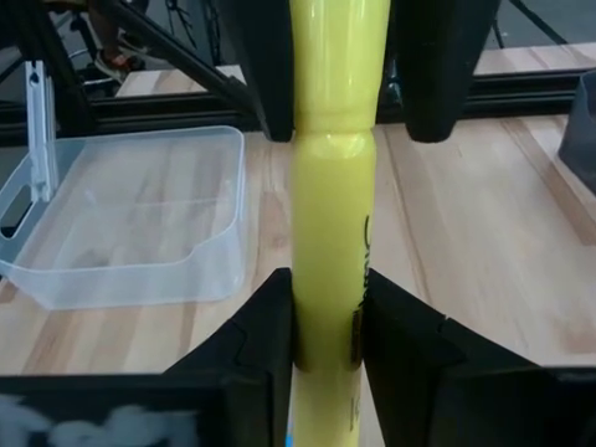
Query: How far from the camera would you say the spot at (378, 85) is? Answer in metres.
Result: roughly 0.073 m
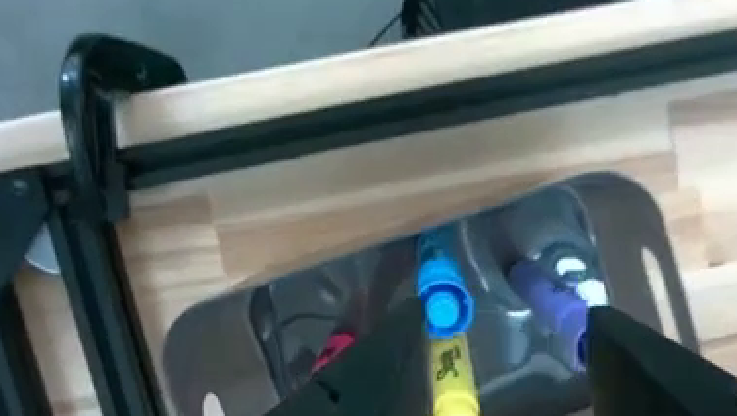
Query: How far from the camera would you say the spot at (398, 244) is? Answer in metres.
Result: roughly 0.316 m
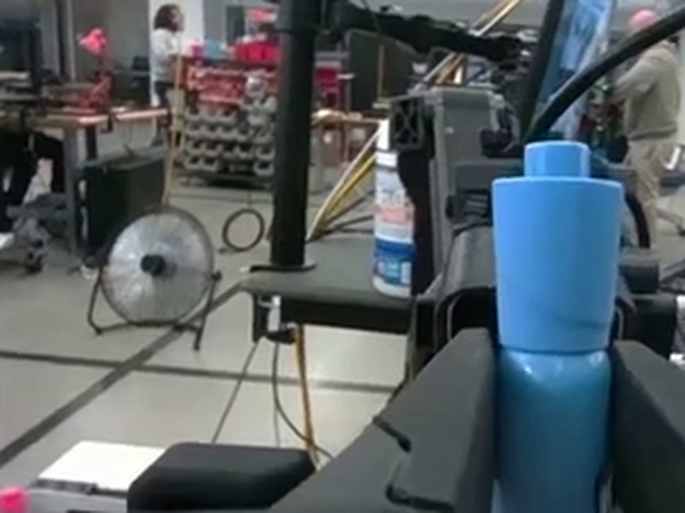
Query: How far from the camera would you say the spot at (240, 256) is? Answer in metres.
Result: roughly 4.416 m
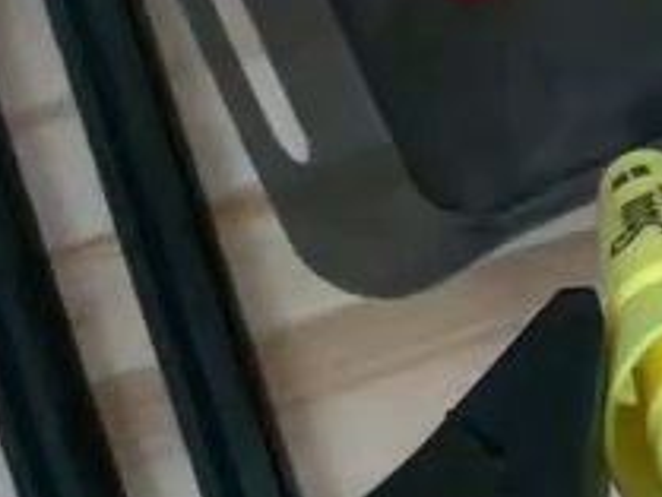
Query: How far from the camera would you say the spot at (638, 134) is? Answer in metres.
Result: roughly 0.289 m
